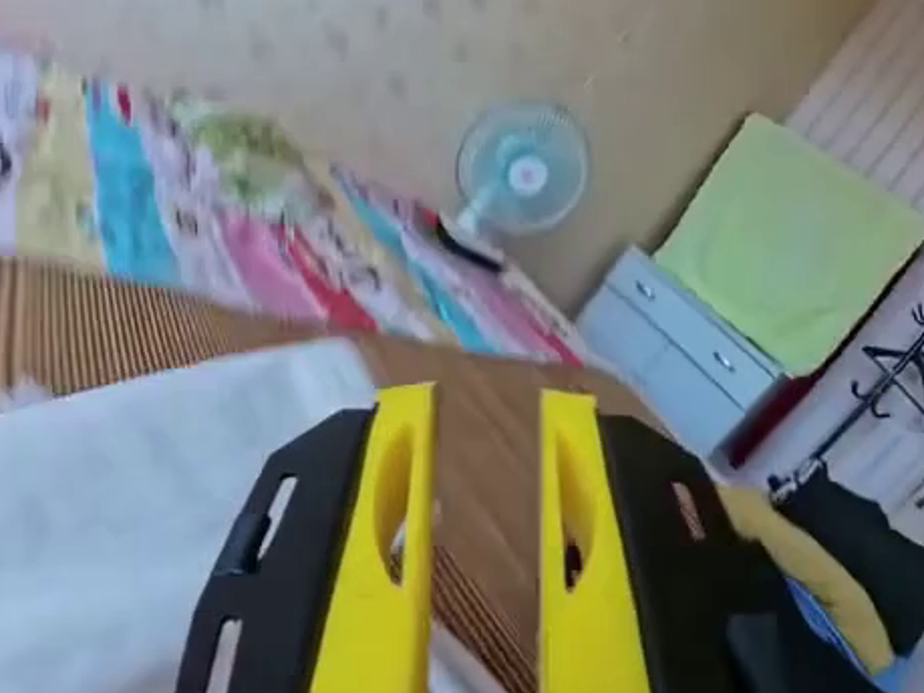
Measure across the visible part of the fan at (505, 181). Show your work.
Physical size ≈ 35.0 cm
Opposite edges: (457, 167), (576, 202)
Size in pixels = √((576 - 457)² + (202 - 167)²) = 124 px
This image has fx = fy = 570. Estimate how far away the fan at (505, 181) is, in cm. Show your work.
Depth = focal length × physical size / size in pixels = 570 × 35.0 / 124 = 160.9 cm
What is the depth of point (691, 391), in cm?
224.7
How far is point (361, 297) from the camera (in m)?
0.985
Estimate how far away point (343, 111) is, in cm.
136.9
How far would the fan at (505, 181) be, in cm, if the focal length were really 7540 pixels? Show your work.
Depth = focal length × physical size / size in pixels = 7540 × 35.0 / 124 = 2128.2 cm
